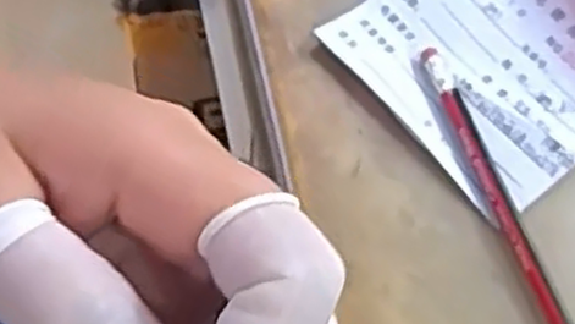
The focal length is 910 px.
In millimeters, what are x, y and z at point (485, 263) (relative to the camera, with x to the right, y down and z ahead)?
(64, 33, 296)

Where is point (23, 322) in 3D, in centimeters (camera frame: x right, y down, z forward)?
(-4.7, 2.8, 15.7)

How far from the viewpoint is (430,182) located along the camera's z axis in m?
0.310

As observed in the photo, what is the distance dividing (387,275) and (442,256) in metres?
0.020

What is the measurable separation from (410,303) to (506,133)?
0.072m

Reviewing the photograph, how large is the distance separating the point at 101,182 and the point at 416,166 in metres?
0.168

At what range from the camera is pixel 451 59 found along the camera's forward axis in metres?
0.332

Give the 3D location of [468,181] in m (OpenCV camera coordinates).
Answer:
(0.061, 0.007, 0.309)

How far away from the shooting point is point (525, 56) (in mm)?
333

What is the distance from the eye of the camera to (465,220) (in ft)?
0.996

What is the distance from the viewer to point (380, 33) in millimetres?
339

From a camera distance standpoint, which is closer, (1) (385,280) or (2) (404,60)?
(1) (385,280)

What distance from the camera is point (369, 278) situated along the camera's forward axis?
29.4 centimetres

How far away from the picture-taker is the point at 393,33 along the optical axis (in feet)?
1.110

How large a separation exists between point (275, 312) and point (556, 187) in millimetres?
187

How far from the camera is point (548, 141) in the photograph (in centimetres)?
31.6

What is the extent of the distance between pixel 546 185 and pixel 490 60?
5.2cm

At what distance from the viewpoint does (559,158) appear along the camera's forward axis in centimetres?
31.3

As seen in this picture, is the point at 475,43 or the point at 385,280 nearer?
the point at 385,280

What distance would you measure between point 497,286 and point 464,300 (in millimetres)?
12
